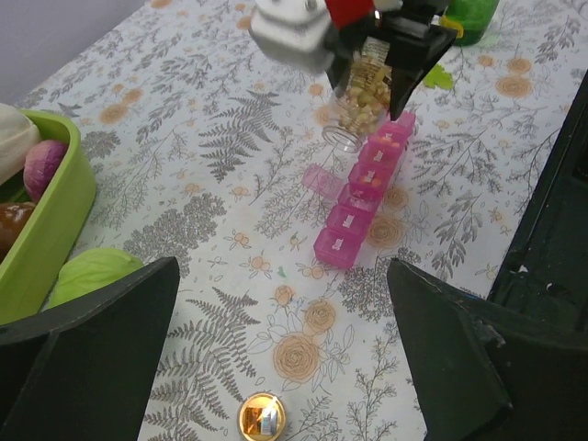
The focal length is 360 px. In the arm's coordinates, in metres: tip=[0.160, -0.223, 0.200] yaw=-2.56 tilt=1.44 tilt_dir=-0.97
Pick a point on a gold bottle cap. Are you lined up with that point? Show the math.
Gold bottle cap: at (262, 415)
Where the gripper would land, going straight down: (311, 361)
Gap right in the picture: about -0.039 m
Gap up in the picture: about -0.043 m
Picture right, in the arm's axes = (cos(yaw), sin(yaw)) = (cos(-2.56), sin(-2.56)) = (-0.836, -0.549)
Picture up, in the arm's axes = (-sin(yaw), cos(yaw)) = (0.549, -0.836)
Move = gap right * picture right + gap up * picture up = -0.039 * (-0.836, -0.549) + (-0.043) * (0.549, -0.836) = (0.009, 0.057) m
Goal = tip + move = (0.160, -0.223) + (0.009, 0.057) = (0.169, -0.166) m
Distance to move = sqrt(0.009^2 + 0.057^2) = 0.058 m
Lined up (within 0.02 m)? 0.058 >= 0.02, so no
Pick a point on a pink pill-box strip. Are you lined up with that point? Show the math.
Pink pill-box strip: at (340, 241)
Where the gripper would land, going straight down: (311, 361)
Gap right in the picture: about 0.030 m
Gap up in the picture: about 0.101 m
Picture right, in the arm's axes = (cos(yaw), sin(yaw)) = (cos(-2.56), sin(-2.56)) = (-0.836, -0.549)
Picture up, in the arm's axes = (-sin(yaw), cos(yaw)) = (0.549, -0.836)
Move = gap right * picture right + gap up * picture up = 0.030 * (-0.836, -0.549) + 0.101 * (0.549, -0.836) = (0.030, -0.101) m
Goal = tip + move = (0.160, -0.223) + (0.030, -0.101) = (0.190, -0.324) m
Distance to move = sqrt(0.030^2 + (-0.101)^2) = 0.105 m
Lined up (within 0.02 m)? 0.105 >= 0.02, so no
